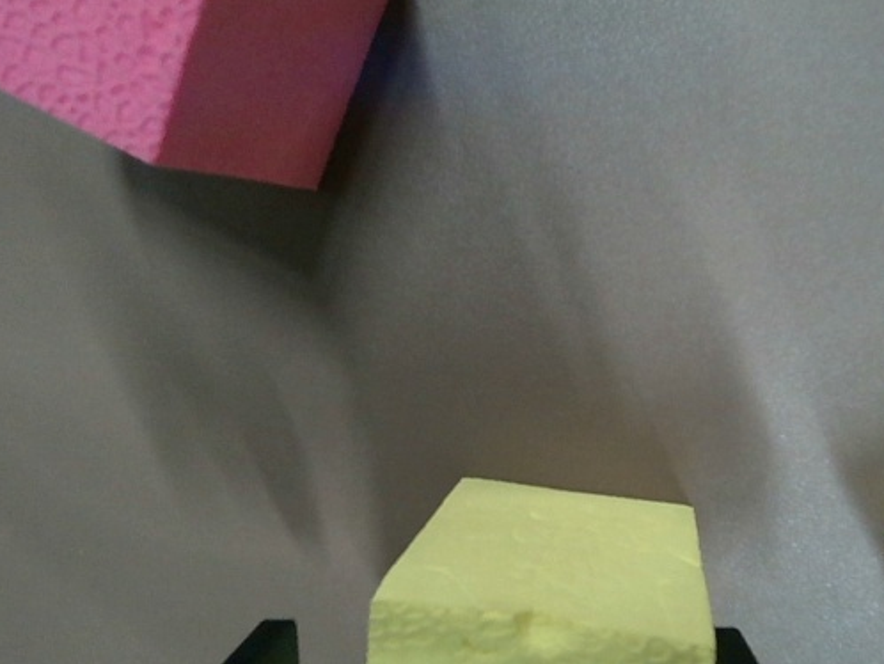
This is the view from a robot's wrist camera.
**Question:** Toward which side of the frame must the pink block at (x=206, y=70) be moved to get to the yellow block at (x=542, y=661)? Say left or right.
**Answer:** Right.

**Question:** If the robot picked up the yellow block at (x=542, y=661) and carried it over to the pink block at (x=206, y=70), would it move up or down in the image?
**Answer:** Up.

